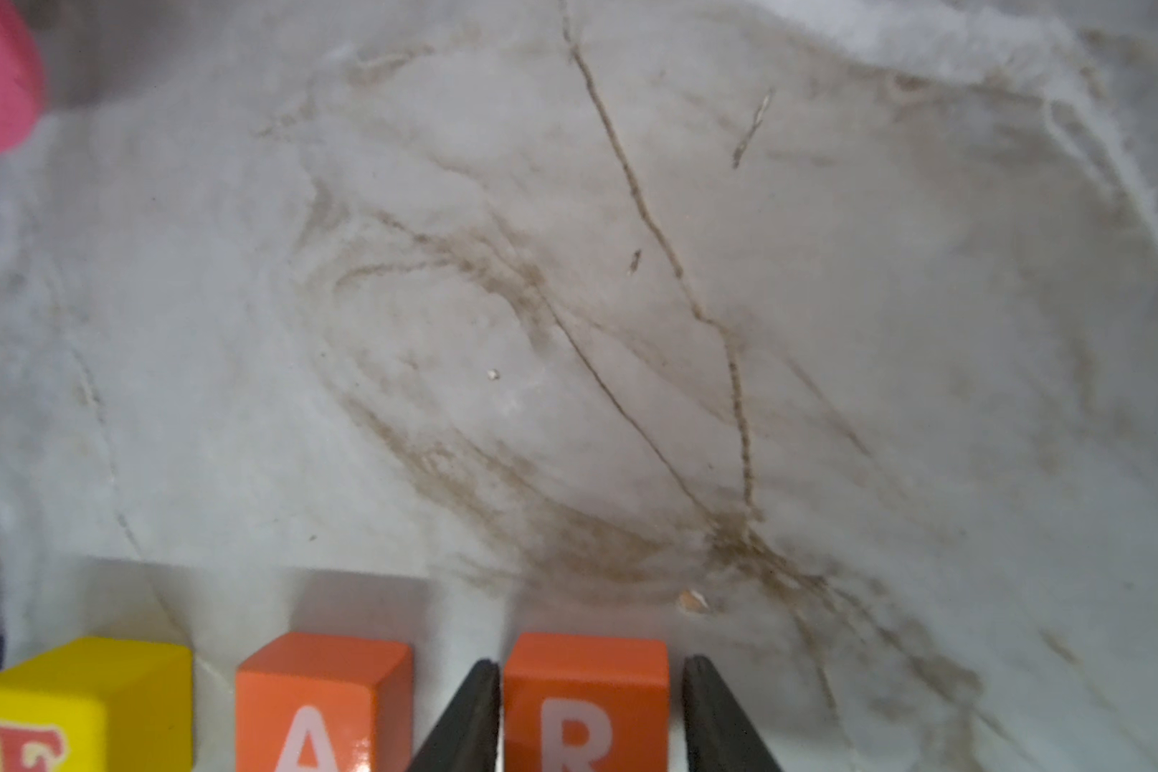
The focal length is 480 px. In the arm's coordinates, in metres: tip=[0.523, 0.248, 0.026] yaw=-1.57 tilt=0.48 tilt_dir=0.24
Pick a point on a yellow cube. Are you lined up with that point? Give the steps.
Yellow cube: at (79, 719)
Where the gripper would land: (595, 686)
Gap right in the image ≈ -0.096 m
Gap up in the image ≈ -0.005 m
Image right, in the arm's axes = (cos(yaw), sin(yaw)) = (cos(-1.57), sin(-1.57)) = (0.001, -1.000)
Image up, in the arm's axes = (-sin(yaw), cos(yaw)) = (1.000, 0.001)
Move = gap right × image right + gap up × image up = -0.096 × (0.001, -1.000) + (-0.005) × (1.000, 0.001) = (-0.005, 0.096) m
Target = tip + move = (0.523, 0.248) + (-0.005, 0.096) = (0.518, 0.344) m
Length of the move = √((-0.005)² + 0.096²) = 0.096 m
Lined up (within 0.02 m)? 0.096 ≥ 0.02, so no
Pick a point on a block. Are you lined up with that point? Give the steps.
Block: at (586, 689)
Where the gripper would land: (595, 686)
Gap right in the image ≈ 0.000 m
Gap up in the image ≈ 0.005 m
Image right, in the arm's axes = (cos(yaw), sin(yaw)) = (cos(-1.57), sin(-1.57)) = (0.001, -1.000)
Image up, in the arm's axes = (-sin(yaw), cos(yaw)) = (1.000, 0.001)
Move = gap right × image right + gap up × image up = 0.000 × (0.001, -1.000) + 0.005 × (1.000, 0.001) = (0.005, 0.000) m
Target = tip + move = (0.523, 0.248) + (0.005, 0.000) = (0.528, 0.248) m
Length of the move = √(0.005² + 0.000²) = 0.005 m
Lined up (within 0.02 m)? 0.005 < 0.02, so yes
